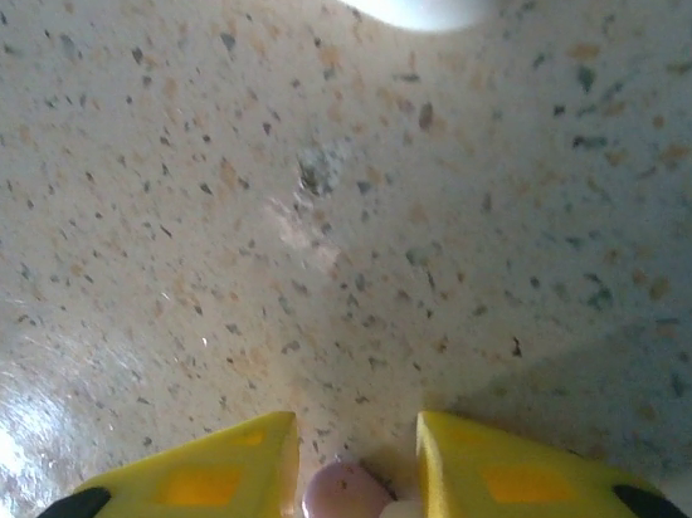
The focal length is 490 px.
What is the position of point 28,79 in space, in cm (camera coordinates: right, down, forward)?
(-6.6, -3.7, 10.1)

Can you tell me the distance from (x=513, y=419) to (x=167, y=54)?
0.285 ft

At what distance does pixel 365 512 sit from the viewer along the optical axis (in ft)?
0.306

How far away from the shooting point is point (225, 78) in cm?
8.2

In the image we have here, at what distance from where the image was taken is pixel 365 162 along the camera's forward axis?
7.8 centimetres

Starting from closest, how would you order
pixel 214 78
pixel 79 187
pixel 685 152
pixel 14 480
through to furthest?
pixel 685 152, pixel 214 78, pixel 79 187, pixel 14 480

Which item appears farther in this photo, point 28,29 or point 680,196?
point 28,29

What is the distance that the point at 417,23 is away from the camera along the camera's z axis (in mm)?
56

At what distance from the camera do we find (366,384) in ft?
0.309

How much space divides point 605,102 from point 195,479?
76 mm

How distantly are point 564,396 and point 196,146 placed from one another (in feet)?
0.250

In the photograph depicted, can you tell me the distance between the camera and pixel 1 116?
0.108 metres

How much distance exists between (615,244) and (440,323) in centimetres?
2.9

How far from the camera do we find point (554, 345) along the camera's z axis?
76mm

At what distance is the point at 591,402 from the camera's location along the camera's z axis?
0.077 m

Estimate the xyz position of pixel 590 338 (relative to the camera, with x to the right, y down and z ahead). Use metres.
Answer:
(0.037, 0.012, 0.074)

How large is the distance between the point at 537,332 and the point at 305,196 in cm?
4.4

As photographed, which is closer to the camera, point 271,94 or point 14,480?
point 271,94

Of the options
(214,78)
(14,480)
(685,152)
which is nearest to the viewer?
(685,152)

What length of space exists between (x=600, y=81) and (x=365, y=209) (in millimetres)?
38

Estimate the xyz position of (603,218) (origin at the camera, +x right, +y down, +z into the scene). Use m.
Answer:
(0.035, -0.006, 0.067)

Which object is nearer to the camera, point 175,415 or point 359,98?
point 359,98

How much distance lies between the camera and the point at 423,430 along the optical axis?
0.273ft
